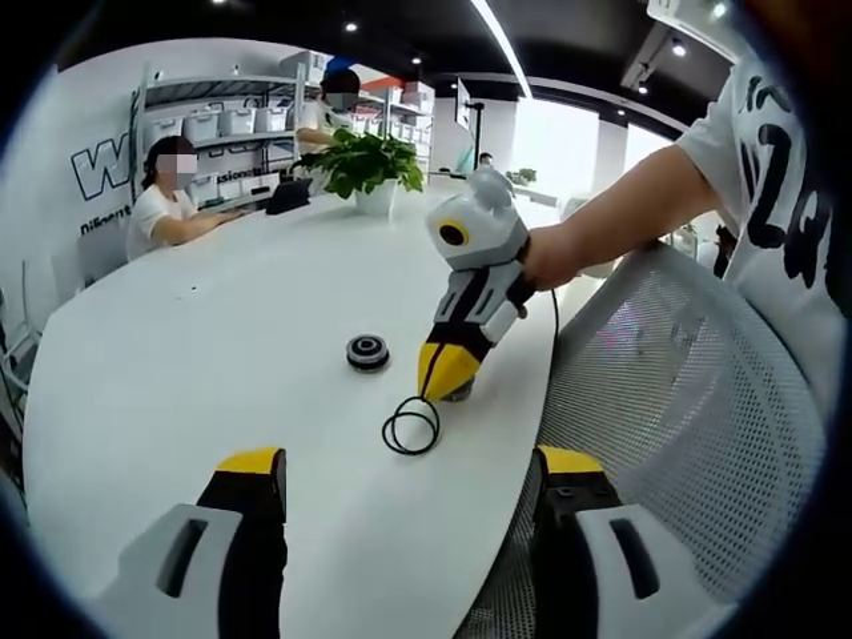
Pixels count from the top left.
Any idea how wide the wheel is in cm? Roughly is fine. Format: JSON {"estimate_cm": 4}
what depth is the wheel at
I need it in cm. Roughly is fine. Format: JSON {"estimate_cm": 27}
